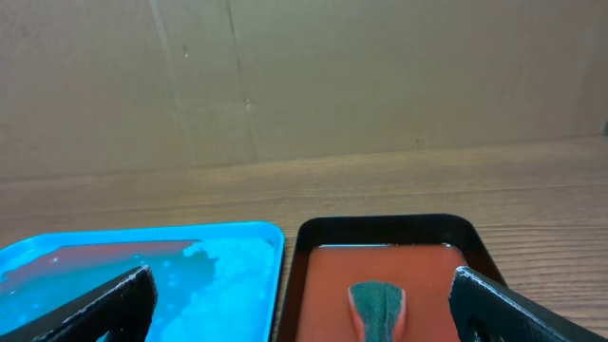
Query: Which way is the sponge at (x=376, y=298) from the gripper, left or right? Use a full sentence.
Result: To line up with the sponge at (x=376, y=298), the gripper must shift right.
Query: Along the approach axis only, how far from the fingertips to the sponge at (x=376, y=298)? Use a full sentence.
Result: The gripper's remaining advance to be level with the sponge at (x=376, y=298) is 5.0 in.
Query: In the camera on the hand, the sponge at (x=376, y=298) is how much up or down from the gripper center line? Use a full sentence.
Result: In the end effector frame, the vertical misalignment between the approach axis and the sponge at (x=376, y=298) is 5.7 in down.
